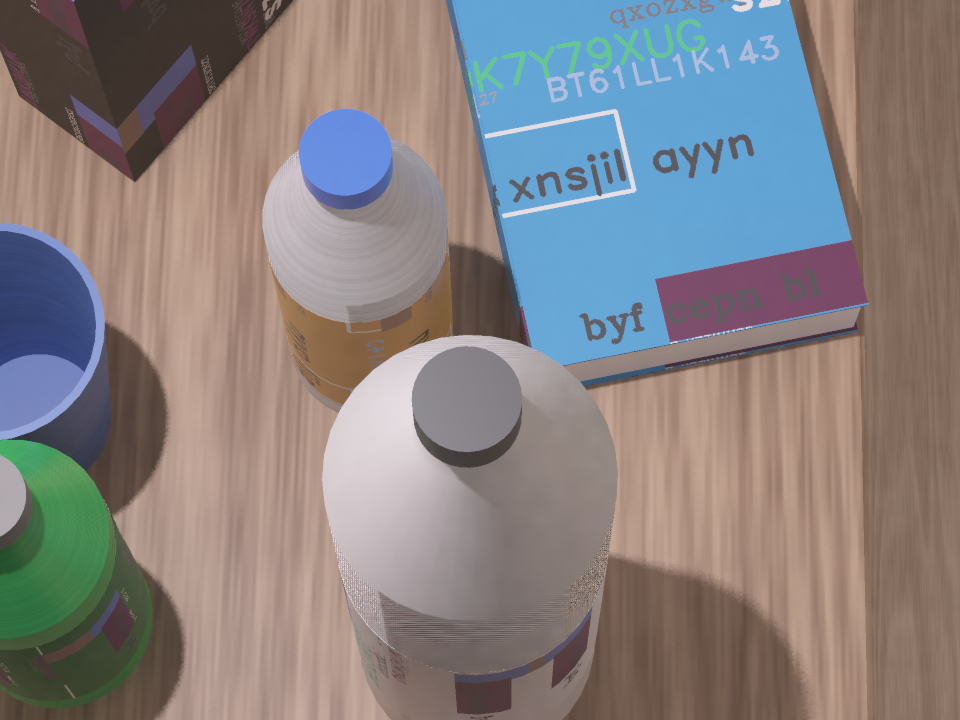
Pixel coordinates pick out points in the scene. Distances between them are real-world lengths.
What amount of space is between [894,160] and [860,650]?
1.017 metres

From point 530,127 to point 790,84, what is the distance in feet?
0.335

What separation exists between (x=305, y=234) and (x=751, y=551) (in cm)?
23.6

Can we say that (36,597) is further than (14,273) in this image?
No

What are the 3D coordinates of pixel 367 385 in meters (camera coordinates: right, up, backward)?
(-0.033, -0.008, -0.849)

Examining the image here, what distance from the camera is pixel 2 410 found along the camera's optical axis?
3.591 ft

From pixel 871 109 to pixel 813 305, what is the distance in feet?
3.294

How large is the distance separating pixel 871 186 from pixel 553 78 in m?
0.965

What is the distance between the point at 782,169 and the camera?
1091 mm

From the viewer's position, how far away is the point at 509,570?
82.2cm

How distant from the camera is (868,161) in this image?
2.041 metres

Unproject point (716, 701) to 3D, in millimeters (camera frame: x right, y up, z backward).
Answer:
(88, -127, -1062)

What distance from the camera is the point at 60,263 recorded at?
39.84 inches

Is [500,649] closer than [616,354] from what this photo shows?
Yes

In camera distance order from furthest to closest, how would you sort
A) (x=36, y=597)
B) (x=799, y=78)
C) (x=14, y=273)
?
(x=799, y=78), (x=14, y=273), (x=36, y=597)

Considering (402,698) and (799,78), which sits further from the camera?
(799,78)

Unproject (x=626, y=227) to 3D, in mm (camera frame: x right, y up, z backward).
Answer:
(56, 50, -1085)

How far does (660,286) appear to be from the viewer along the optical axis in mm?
1077

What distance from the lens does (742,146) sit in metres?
1.094

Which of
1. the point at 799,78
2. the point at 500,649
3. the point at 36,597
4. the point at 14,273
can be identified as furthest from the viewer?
the point at 799,78

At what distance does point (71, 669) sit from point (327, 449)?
0.204 m

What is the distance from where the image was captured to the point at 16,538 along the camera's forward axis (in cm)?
91.3

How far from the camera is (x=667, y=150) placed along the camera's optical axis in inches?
43.07
